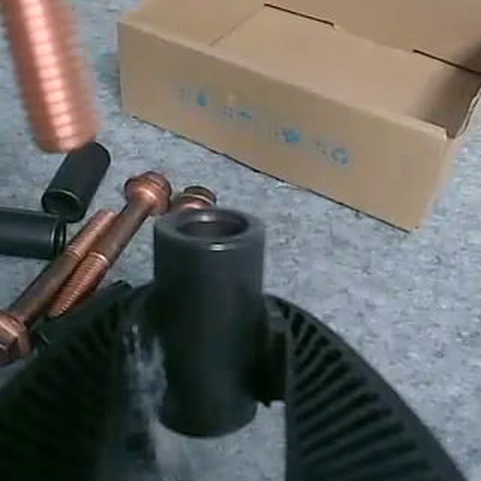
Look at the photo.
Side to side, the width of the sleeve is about 19 mm.
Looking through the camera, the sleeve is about 105 mm away.
